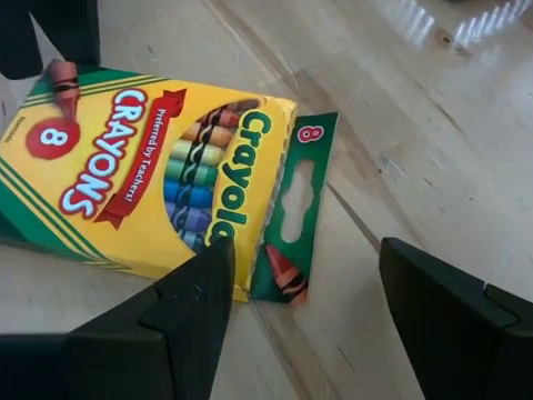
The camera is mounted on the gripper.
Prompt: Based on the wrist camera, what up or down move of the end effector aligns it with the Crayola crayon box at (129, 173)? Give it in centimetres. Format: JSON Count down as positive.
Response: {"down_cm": -2.2}

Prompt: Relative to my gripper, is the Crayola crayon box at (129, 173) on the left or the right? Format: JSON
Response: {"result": "left"}

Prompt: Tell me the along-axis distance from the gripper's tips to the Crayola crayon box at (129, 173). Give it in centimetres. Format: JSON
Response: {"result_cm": 1.4}

